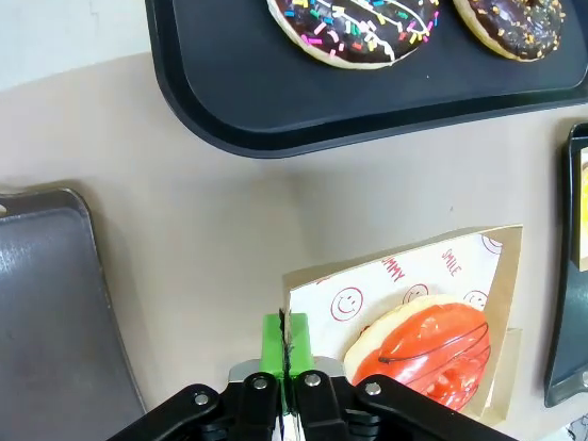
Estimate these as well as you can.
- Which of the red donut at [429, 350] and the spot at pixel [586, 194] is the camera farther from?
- the spot at pixel [586, 194]
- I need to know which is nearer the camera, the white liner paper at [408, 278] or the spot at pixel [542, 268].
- the white liner paper at [408, 278]
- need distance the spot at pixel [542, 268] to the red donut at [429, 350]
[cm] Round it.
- approx. 34 centimeters
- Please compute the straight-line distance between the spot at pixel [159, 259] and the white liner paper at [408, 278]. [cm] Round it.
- approx. 24 centimeters
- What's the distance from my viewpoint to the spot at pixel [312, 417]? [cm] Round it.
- approx. 8 centimeters
